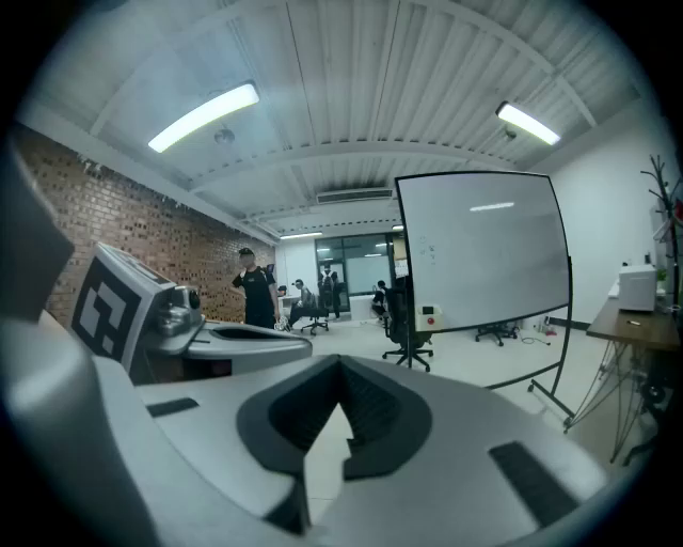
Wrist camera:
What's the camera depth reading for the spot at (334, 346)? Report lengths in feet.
About 8.5 feet

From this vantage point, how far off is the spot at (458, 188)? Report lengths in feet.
About 2.4 feet

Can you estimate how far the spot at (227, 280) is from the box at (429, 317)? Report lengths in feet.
About 10.5 feet

